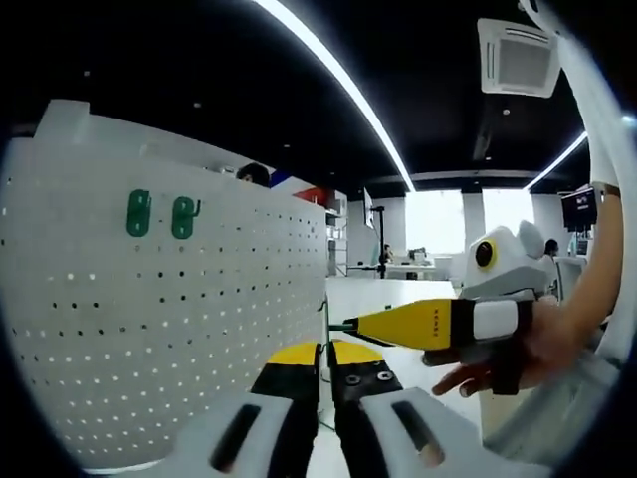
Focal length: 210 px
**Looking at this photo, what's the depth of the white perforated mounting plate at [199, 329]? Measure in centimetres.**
It's about 19.6 centimetres away.

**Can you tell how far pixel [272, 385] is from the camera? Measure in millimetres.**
62 millimetres from the camera.

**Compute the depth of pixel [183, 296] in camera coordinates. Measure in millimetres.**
Looks like 184 millimetres.

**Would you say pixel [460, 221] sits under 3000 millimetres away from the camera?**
no

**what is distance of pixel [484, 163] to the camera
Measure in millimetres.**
Roughly 3489 millimetres.

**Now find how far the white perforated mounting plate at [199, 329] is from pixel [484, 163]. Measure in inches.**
Just about 213.0 inches.

